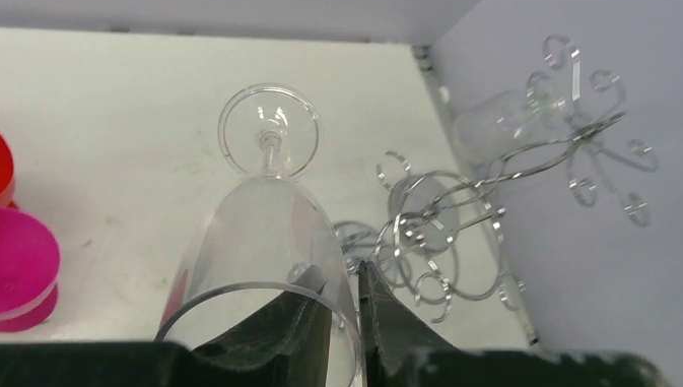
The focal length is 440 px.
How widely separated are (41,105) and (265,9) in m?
0.335

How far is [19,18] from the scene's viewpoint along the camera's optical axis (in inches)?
21.89

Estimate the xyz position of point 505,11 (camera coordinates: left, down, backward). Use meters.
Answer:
(-0.310, -0.341, -0.829)

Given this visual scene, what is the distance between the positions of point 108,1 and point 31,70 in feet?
0.414

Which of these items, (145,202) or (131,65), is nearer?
(145,202)

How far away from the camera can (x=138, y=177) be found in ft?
1.848

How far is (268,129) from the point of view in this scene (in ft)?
0.970

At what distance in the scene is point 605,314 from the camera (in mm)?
764

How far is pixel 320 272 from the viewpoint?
125mm

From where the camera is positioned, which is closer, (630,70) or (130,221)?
(130,221)

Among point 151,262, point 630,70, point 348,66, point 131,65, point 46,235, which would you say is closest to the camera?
point 46,235

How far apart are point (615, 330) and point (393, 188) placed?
1.567 feet

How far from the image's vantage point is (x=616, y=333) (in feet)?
2.465

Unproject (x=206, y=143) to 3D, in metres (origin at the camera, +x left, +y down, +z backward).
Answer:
(0.187, -0.069, -0.625)

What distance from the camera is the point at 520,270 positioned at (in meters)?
0.885

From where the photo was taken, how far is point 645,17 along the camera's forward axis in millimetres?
655

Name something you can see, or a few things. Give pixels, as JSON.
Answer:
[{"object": "glass", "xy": [263, 207]}]

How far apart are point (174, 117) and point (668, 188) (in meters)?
0.748
